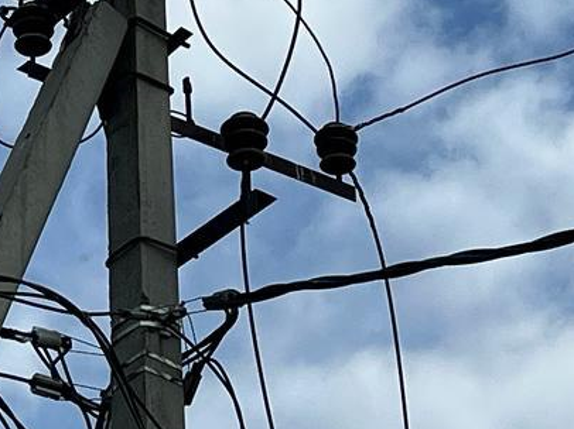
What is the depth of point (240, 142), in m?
9.367
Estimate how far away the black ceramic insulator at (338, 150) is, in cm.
962.5
